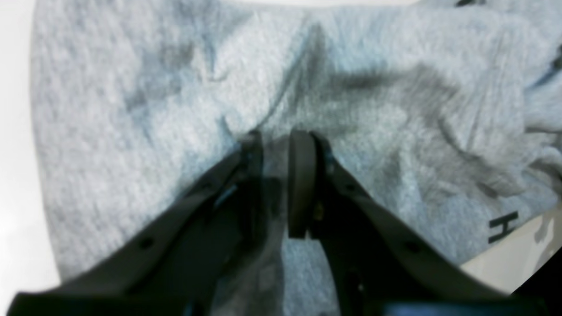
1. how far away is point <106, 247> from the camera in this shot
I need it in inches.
around 4.0 in
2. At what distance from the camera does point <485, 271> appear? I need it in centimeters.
around 20.7 cm
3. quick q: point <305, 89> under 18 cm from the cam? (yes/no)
yes
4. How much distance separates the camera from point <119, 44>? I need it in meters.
around 0.107 m
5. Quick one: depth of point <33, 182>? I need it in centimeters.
around 10.1 cm
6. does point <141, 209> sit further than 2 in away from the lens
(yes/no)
yes
